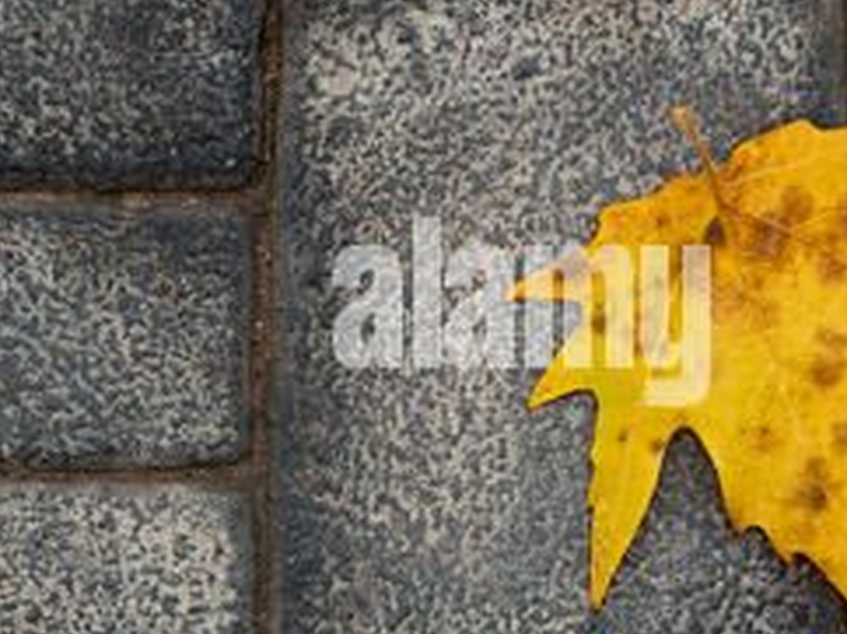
The gray paving stone at x=460, y=450 is at a depth of 54.0 cm.
By my estimate, the yellow maple leaf is 51.1 cm from the camera.
The gray paving stone at x=460, y=450 and the yellow maple leaf at x=764, y=348 are 9.3 cm apart.
